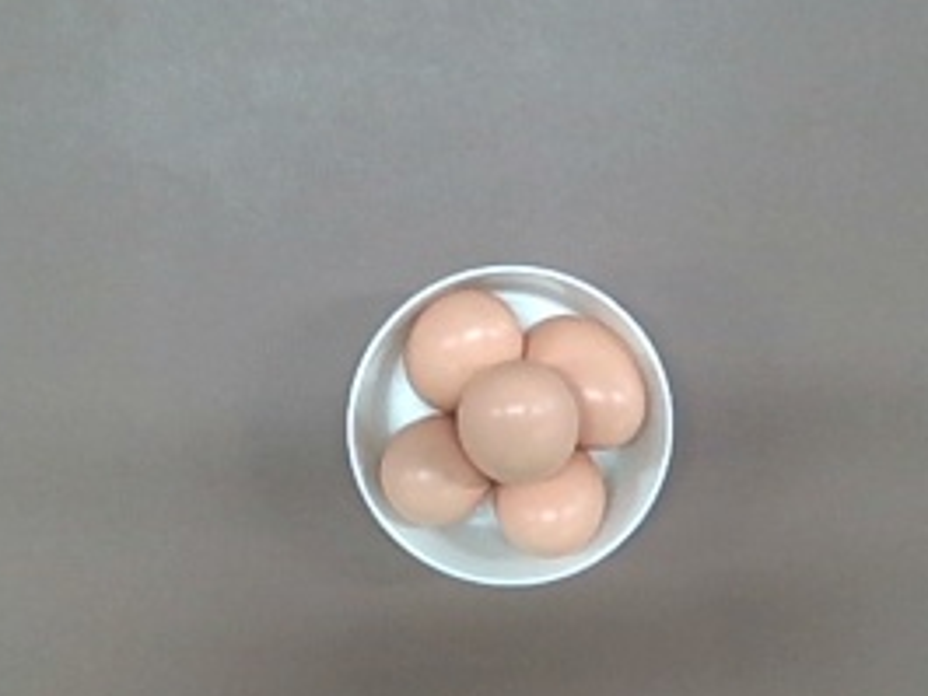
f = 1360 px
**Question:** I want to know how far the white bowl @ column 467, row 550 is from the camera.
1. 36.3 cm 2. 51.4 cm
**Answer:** 2. 51.4 cm

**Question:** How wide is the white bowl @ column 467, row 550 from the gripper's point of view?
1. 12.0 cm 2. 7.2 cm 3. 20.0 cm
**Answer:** 1. 12.0 cm

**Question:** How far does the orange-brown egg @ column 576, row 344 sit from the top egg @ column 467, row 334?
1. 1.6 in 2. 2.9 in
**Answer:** 1. 1.6 in

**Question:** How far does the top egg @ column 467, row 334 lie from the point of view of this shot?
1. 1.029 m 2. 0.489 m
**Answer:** 2. 0.489 m

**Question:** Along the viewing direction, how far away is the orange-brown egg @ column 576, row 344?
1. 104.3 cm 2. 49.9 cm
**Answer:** 2. 49.9 cm

